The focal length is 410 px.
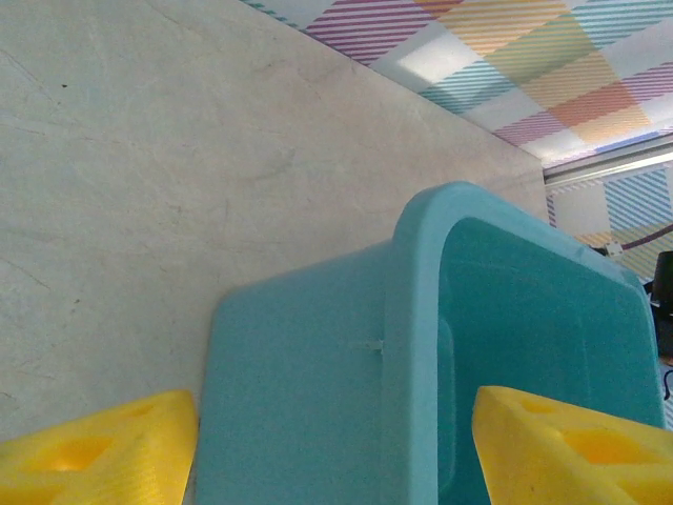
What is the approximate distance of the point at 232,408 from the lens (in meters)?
0.23

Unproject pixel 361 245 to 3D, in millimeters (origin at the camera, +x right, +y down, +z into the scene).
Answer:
(28, -8, 385)

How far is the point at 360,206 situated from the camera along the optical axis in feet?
1.28

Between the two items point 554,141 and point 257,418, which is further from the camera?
point 554,141

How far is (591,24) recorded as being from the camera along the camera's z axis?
399mm

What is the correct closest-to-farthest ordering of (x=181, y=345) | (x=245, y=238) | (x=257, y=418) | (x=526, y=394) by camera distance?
(x=526, y=394) < (x=257, y=418) < (x=181, y=345) < (x=245, y=238)

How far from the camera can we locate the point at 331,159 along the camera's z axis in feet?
1.23

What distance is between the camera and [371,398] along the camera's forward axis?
14.0 cm

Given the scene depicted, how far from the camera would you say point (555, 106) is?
0.55 metres

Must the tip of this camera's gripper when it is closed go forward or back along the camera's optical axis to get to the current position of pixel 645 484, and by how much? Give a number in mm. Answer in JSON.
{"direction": "back", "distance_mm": 36}

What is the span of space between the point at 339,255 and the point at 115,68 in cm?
21.3

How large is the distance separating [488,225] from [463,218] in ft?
0.08

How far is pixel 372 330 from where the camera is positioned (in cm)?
14.6

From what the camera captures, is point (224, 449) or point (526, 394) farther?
point (224, 449)

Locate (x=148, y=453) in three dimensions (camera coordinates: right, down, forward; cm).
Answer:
(-3.1, 3.5, 7.1)

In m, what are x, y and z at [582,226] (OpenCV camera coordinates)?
(0.463, -0.050, 0.753)

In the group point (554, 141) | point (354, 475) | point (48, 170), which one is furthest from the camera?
point (554, 141)

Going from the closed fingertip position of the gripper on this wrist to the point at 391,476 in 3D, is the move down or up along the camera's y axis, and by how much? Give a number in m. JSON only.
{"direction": "down", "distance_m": 0.030}

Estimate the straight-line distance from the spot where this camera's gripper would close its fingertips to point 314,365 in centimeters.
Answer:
8.1

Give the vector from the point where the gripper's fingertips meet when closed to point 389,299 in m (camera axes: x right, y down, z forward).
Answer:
(0.018, -0.020, 0.042)

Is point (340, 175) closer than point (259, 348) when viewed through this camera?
No

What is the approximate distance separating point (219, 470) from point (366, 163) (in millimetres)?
293

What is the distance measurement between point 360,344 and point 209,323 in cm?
15.4

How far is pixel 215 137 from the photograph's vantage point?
29.6cm

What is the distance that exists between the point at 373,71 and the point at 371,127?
6.8 centimetres

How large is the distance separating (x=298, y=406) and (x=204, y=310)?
0.396 feet

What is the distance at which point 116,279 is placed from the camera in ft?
0.78
